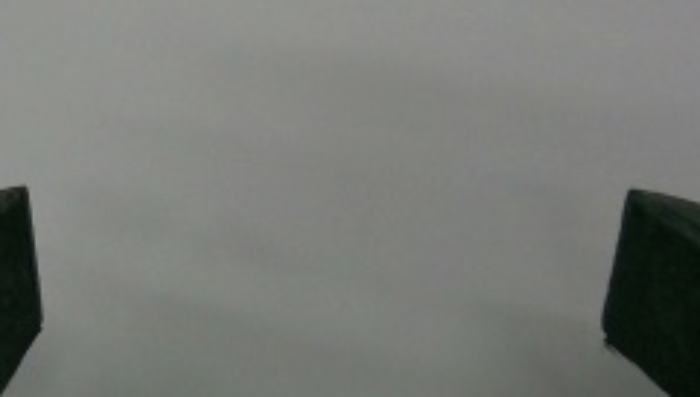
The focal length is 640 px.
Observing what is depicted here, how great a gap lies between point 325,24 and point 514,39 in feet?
0.15

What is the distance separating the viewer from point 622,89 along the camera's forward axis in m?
0.16

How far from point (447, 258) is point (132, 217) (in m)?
0.06

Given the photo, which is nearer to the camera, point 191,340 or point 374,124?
point 191,340

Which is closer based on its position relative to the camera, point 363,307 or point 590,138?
point 363,307

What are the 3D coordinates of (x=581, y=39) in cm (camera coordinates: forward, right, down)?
(16.5, 5.7, -4.0)

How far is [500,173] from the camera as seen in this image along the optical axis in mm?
141

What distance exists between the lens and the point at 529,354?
12.1cm

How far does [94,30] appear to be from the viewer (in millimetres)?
154

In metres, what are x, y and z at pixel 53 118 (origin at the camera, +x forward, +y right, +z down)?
(0.138, -0.068, -0.019)

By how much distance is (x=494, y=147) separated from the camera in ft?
0.47

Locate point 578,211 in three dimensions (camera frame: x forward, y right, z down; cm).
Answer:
(13.8, 4.6, 0.2)

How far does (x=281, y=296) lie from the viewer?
12.2cm

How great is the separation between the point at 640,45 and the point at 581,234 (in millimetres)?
60

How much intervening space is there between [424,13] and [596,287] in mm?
80

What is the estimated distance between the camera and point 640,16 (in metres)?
0.17

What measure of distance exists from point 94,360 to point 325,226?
5.1 centimetres

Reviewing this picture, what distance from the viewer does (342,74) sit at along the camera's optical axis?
153 millimetres

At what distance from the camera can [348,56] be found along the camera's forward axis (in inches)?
6.13
